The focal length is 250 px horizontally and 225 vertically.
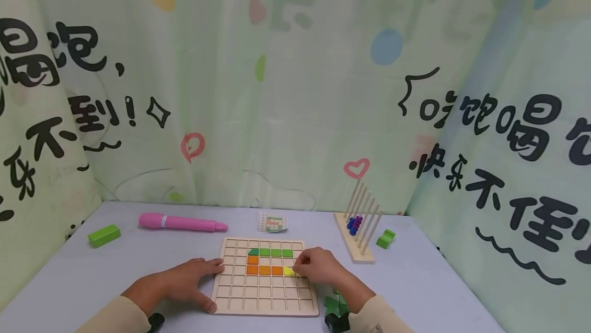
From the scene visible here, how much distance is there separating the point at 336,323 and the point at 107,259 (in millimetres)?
522

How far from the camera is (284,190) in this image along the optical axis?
32.30 inches

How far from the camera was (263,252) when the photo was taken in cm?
64.7

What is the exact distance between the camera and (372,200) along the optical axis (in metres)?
0.677

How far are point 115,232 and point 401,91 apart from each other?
852 millimetres

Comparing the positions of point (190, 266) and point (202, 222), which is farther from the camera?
point (202, 222)

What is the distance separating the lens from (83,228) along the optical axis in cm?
62.0

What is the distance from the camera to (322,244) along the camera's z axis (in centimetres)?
71.4

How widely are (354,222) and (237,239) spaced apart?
1.094 feet

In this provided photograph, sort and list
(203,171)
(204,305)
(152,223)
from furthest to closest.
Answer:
(203,171) > (152,223) > (204,305)

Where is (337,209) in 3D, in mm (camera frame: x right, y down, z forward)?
(139, 158, 865)

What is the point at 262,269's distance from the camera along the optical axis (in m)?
0.601

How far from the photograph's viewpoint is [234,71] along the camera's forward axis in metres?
0.582

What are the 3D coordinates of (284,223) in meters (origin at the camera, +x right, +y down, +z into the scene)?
(-0.035, 0.192, 0.771)

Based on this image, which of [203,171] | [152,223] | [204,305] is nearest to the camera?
[204,305]

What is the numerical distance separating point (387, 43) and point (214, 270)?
722mm

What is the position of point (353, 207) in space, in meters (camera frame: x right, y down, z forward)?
(0.173, 0.137, 0.778)

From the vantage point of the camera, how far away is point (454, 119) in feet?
2.583

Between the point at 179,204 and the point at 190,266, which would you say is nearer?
the point at 190,266

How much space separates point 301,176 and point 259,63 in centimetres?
37.5

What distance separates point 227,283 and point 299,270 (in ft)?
0.542

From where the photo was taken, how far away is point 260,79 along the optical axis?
2.056ft

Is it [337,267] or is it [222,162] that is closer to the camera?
[337,267]
